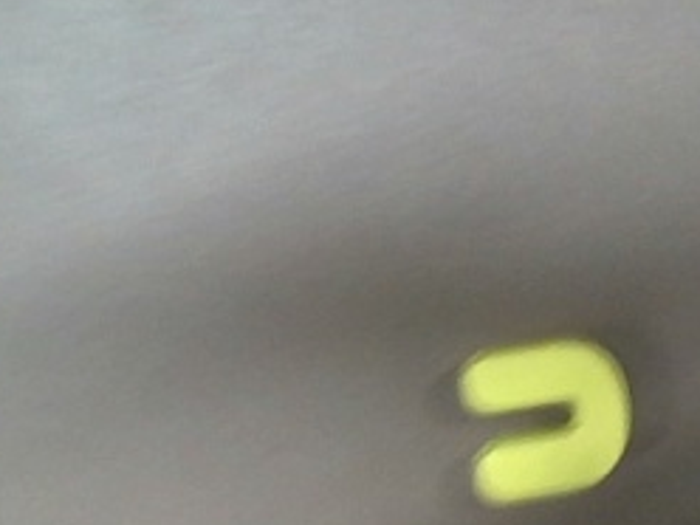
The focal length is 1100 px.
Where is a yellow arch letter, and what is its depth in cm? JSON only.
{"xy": [602, 419], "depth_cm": 17.2}
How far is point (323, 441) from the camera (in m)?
0.177
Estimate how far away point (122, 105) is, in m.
0.164
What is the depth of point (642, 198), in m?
0.171
